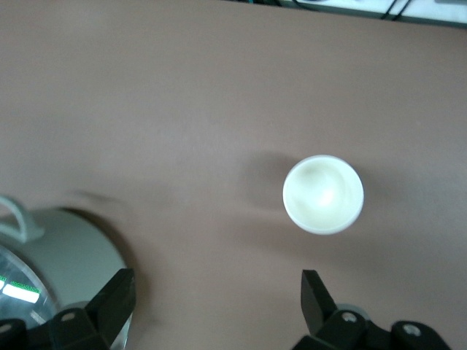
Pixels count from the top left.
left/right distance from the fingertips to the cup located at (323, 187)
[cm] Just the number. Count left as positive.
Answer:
-11.9
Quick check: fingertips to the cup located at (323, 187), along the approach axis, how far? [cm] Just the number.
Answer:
19.2
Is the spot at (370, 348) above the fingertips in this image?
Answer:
no
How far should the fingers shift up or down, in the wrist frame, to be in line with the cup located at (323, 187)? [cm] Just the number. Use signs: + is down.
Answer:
-3.4
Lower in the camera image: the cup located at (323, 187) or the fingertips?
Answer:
the fingertips
